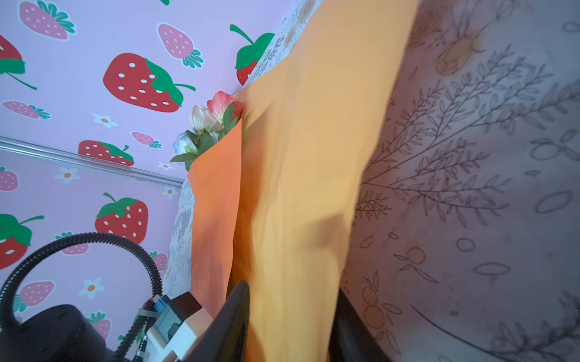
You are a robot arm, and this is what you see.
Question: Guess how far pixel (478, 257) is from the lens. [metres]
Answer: 0.089

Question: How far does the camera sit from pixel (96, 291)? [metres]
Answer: 0.696

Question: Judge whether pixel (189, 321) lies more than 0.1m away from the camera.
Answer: Yes

